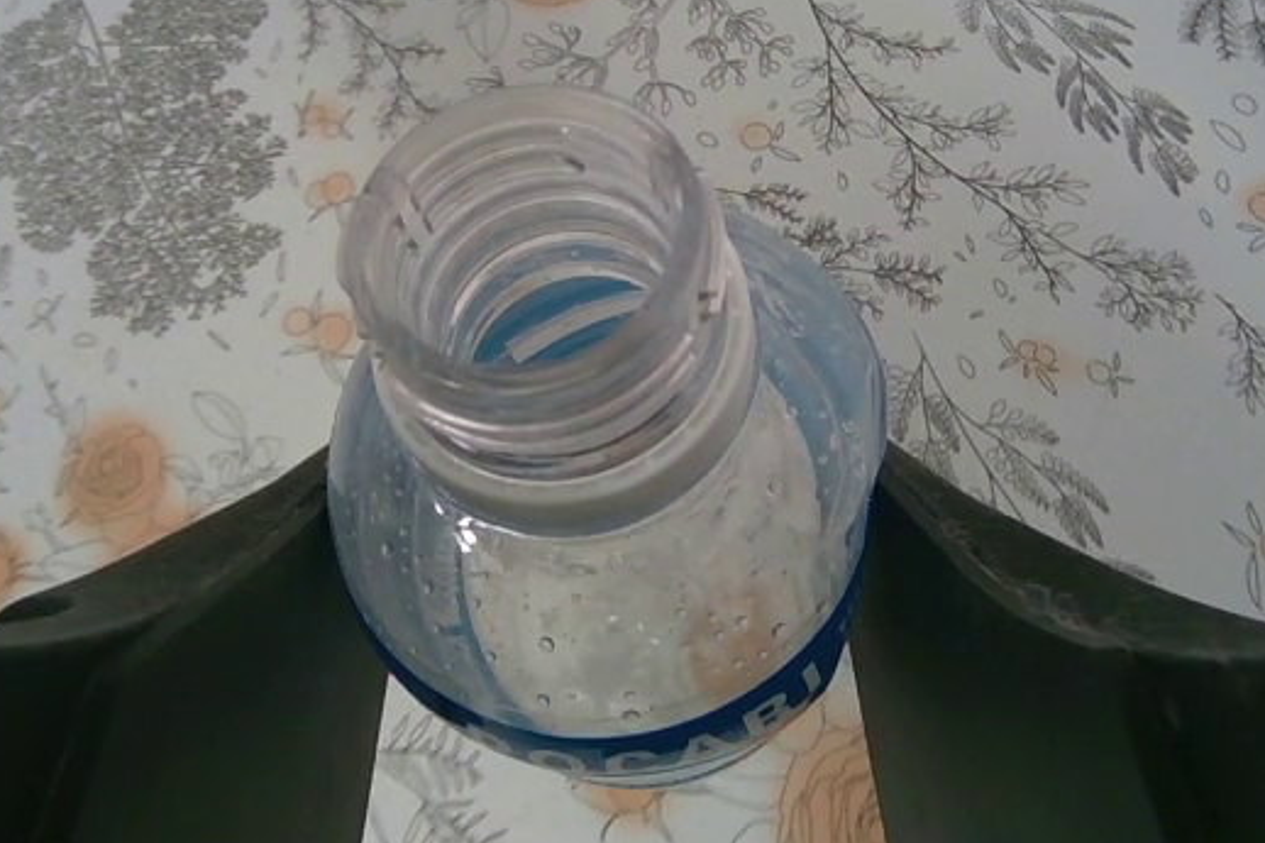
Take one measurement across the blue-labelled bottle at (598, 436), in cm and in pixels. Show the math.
Real span ≈ 6.7 cm
Endpoints: (339, 424), (880, 451)
Span in the image = sqrt((880 - 339)^2 + (451 - 424)^2) = 542 px
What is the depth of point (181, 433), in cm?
25.6
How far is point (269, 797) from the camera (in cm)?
8.8
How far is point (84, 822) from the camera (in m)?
0.062
